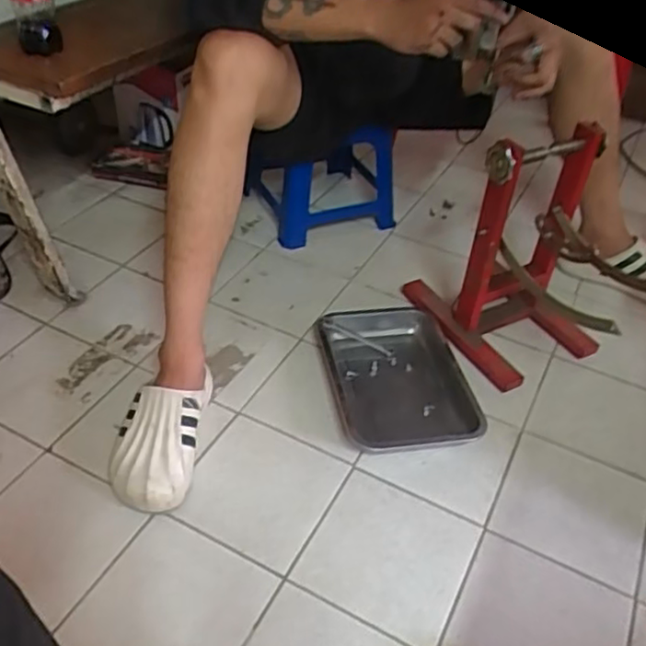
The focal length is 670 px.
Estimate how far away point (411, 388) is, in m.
1.07
